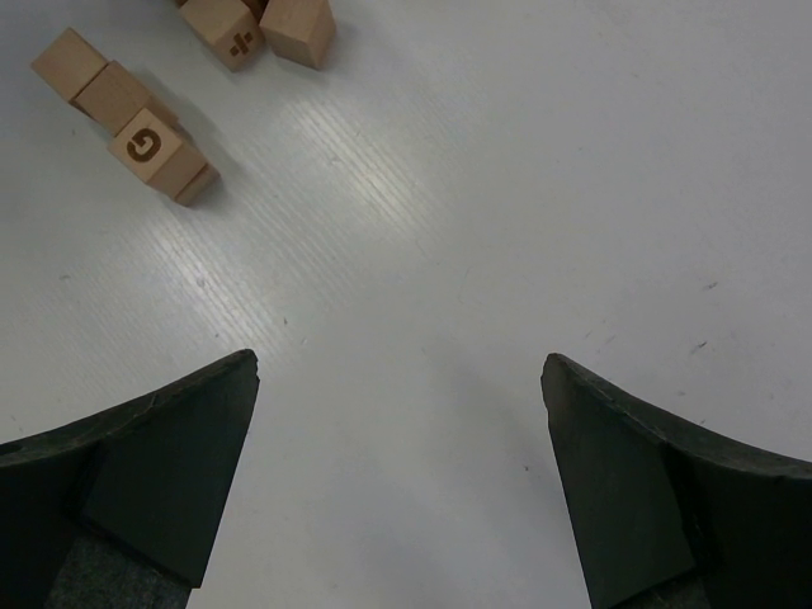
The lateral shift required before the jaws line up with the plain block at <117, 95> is 15.2 cm to the left.
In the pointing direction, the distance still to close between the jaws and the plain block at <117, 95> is 16.5 cm.
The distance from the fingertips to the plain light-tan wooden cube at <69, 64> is 25.2 cm.
